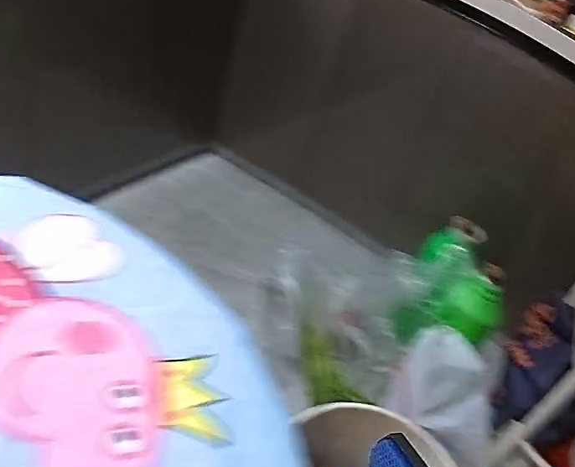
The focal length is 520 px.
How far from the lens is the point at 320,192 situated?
1.510 m

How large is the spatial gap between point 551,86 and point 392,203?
1.789ft

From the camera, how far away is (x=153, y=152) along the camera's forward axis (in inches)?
55.49

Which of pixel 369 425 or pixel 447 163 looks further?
pixel 447 163

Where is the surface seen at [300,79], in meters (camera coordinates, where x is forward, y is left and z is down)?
(1.394, -0.049, -0.427)

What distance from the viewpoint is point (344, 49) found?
1.291 meters

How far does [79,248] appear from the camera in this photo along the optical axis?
345 millimetres

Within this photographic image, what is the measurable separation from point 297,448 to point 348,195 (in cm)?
121.7

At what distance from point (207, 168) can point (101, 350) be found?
1.350m

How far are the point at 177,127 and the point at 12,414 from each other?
4.222 ft

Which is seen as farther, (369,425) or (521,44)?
(521,44)

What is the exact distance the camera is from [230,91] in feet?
5.037

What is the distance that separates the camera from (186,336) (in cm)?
31.3

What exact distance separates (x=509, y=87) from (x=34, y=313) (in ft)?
3.714

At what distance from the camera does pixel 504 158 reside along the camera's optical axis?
116.8 centimetres

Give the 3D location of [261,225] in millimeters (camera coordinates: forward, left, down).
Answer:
(1441, 71, -23)

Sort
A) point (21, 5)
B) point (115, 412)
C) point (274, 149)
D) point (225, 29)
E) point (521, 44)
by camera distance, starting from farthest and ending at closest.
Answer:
1. point (274, 149)
2. point (225, 29)
3. point (521, 44)
4. point (21, 5)
5. point (115, 412)

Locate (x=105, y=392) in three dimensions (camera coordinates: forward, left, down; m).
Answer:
(0.262, 0.100, 0.088)

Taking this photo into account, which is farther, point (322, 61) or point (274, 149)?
point (274, 149)

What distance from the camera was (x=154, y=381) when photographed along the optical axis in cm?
27.9

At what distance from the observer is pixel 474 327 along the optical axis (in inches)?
36.13

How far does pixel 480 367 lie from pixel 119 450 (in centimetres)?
77.0

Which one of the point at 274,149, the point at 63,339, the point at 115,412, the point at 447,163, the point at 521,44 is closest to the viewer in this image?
the point at 115,412
